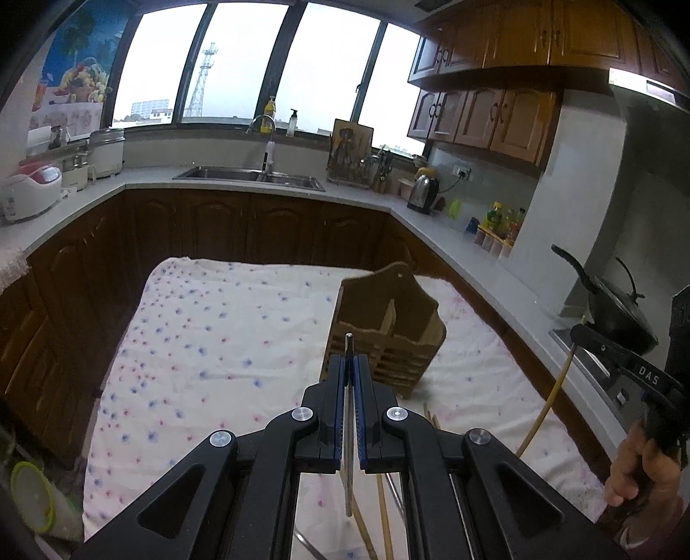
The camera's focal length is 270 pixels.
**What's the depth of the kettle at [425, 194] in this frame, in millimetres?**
1491 millimetres

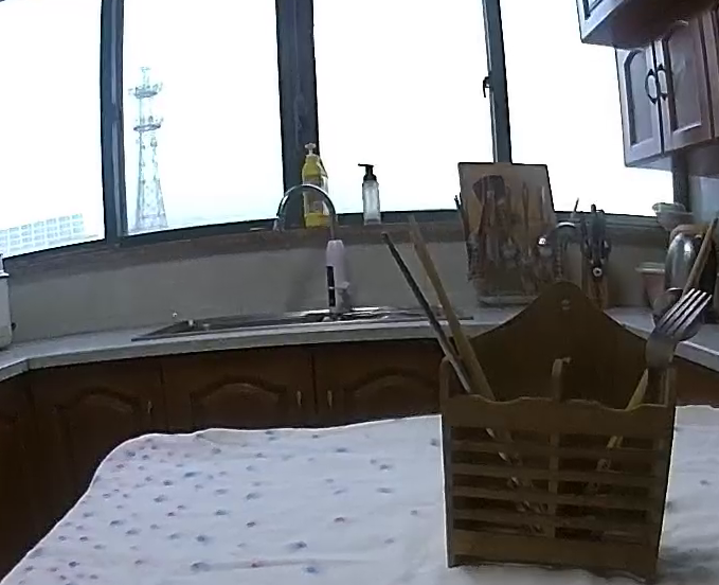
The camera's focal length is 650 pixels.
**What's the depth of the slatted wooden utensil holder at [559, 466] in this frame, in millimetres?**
414 millimetres

